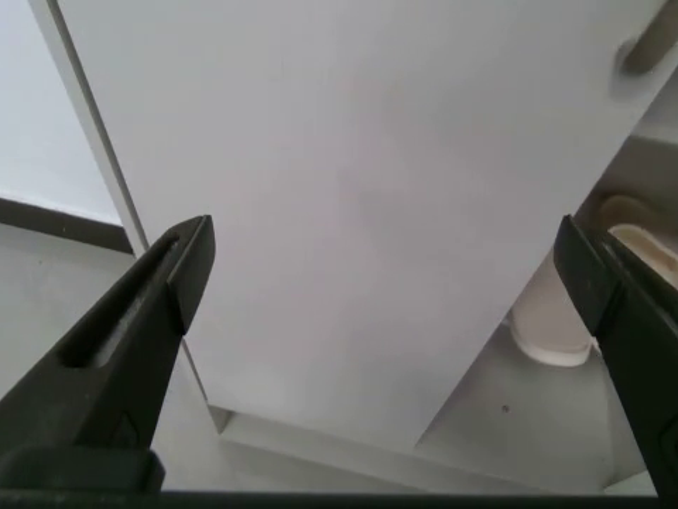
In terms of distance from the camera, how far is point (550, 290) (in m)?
0.386

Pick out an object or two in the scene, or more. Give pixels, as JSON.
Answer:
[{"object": "beige slippers", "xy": [550, 325]}, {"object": "handle", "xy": [663, 36]}]

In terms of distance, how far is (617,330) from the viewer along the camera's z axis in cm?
9.6

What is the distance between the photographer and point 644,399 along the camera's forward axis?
0.281 ft

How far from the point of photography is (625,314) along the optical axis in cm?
9.3

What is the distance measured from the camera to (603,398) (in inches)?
21.64

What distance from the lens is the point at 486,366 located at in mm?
570

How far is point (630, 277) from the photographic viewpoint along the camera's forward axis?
0.308ft

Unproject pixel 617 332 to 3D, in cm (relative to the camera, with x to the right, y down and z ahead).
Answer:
(6.0, 1.7, 9.6)

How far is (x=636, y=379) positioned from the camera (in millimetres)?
89
